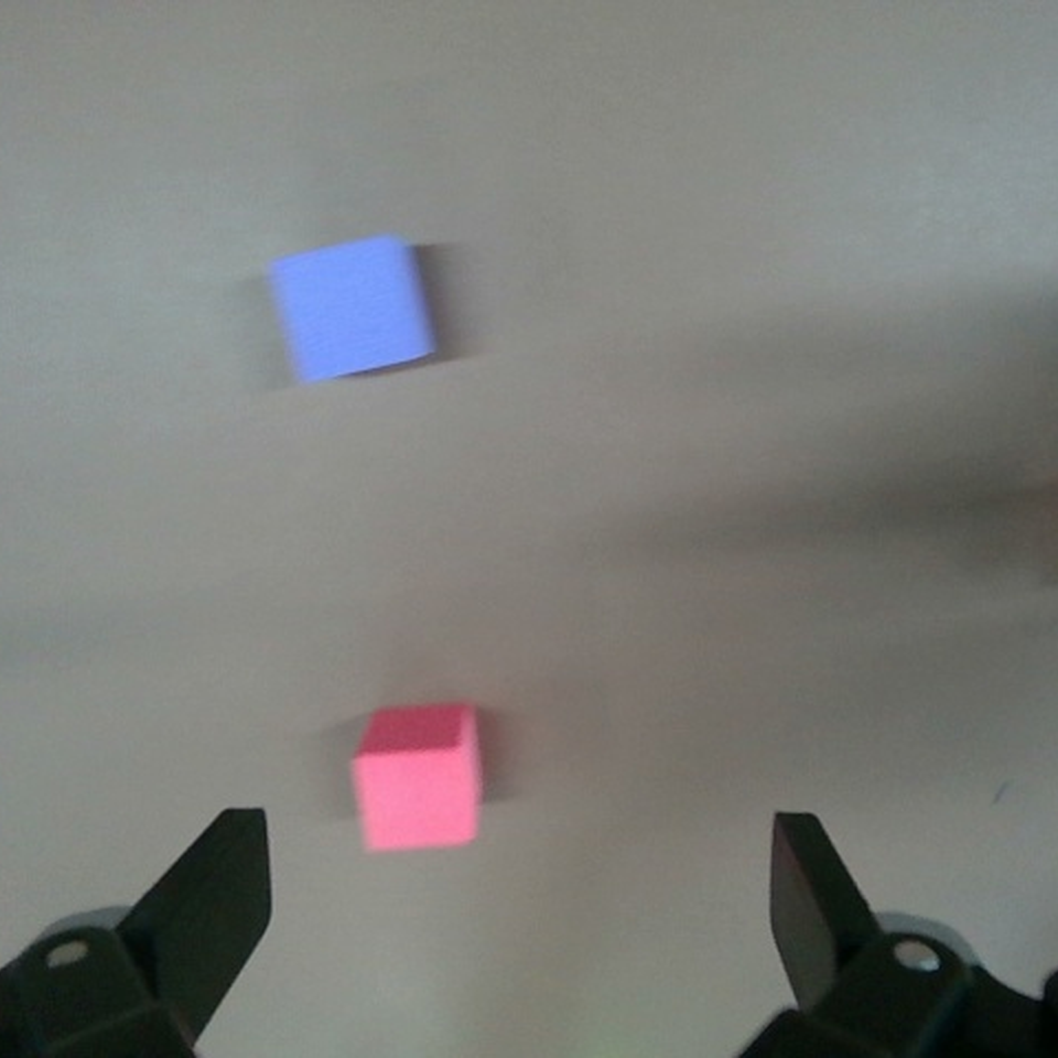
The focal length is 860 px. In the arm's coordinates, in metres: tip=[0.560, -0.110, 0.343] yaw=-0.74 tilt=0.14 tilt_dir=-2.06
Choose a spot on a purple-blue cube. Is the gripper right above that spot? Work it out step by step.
Purple-blue cube: pixel (353, 309)
Where the gripper would land: (533, 511)
Offset right in the picture ≈ -0.084 m
Offset up in the picture ≈ 0.116 m
Picture right, in the arm's axes = (cos(yaw), sin(yaw)) = (cos(-0.74), sin(-0.74)) = (0.738, -0.674)
Picture up, in the arm's axes = (-sin(yaw), cos(yaw)) = (0.674, 0.738)
Move = offset right * picture right + offset up * picture up = -0.084 * (0.738, -0.674) + 0.116 * (0.674, 0.738) = (0.016, 0.142) m
Goal = tip + move = (0.560, -0.110) + (0.016, 0.142) = (0.576, 0.032) m
Distance to move = sqrt(0.016^2 + 0.142^2) = 0.143 m
Lined up (within 0.02 m)? 0.143 >= 0.02, so no
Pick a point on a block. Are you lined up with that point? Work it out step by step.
Block: pixel (417, 772)
Where the gripper would land: (533, 511)
Offset right in the picture ≈ -0.070 m
Offset up in the picture ≈ -0.140 m
Picture right, in the arm's axes = (cos(yaw), sin(yaw)) = (cos(-0.74), sin(-0.74)) = (0.738, -0.674)
Picture up, in the arm's axes = (-sin(yaw), cos(yaw)) = (0.674, 0.738)
Move = offset right * picture right + offset up * picture up = -0.070 * (0.738, -0.674) + (-0.140) * (0.674, 0.738) = (-0.146, -0.056) m
Goal = tip + move = (0.560, -0.110) + (-0.146, -0.056) = (0.414, -0.166) m
Distance to move = sqrt((-0.146)^2 + (-0.056)^2) = 0.156 m
Lined up (within 0.02 m)? 0.156 >= 0.02, so no
